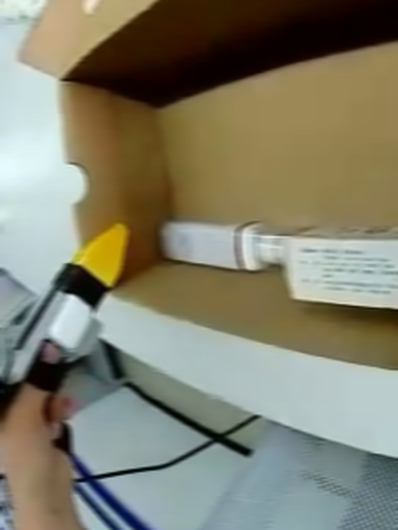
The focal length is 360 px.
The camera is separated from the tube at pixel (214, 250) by 23 centimetres.
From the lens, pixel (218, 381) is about 33 centimetres away.
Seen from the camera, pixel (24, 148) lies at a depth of 60 centimetres.
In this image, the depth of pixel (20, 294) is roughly 91 centimetres.
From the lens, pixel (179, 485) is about 154 centimetres away.
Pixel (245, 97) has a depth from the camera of 21 centimetres.
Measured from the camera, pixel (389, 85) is 15 centimetres away.
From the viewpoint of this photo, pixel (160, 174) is 29 centimetres away.
